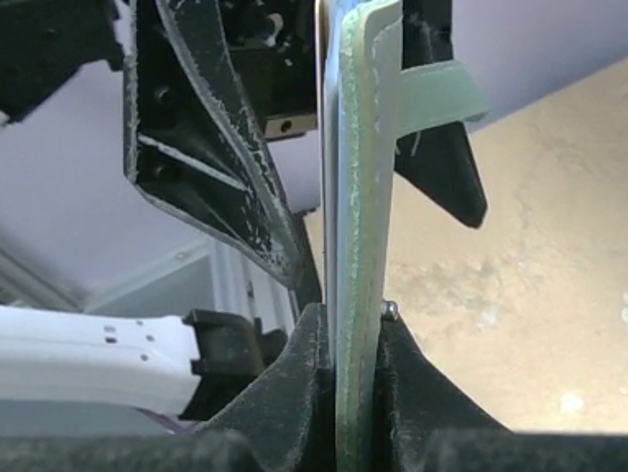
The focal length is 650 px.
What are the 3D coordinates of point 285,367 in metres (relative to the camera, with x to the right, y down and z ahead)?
(-0.004, 0.021, 0.102)

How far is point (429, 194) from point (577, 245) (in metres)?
0.367

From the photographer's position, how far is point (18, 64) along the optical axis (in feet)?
0.964

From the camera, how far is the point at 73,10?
0.922ft

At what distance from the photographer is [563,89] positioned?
71.3 cm

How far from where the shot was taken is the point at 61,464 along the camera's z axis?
3.4 cm

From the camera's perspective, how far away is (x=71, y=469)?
0.112ft

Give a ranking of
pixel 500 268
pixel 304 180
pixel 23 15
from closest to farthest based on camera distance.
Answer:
pixel 23 15
pixel 500 268
pixel 304 180

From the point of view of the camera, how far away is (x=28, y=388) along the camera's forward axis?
0.445 meters

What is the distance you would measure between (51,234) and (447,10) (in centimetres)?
63.8

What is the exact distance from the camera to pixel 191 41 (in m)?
0.205

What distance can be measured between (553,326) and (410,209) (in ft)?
0.712

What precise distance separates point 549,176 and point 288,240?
51.1cm

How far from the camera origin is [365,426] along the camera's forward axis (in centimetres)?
8.0

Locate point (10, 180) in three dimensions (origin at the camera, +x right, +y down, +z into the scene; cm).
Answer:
(-32.7, -6.0, 71.9)

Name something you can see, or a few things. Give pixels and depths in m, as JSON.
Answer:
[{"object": "pale mint-green card holder", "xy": [364, 171], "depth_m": 0.089}]

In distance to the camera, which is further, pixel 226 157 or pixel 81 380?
pixel 81 380

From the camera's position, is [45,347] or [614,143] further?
[614,143]
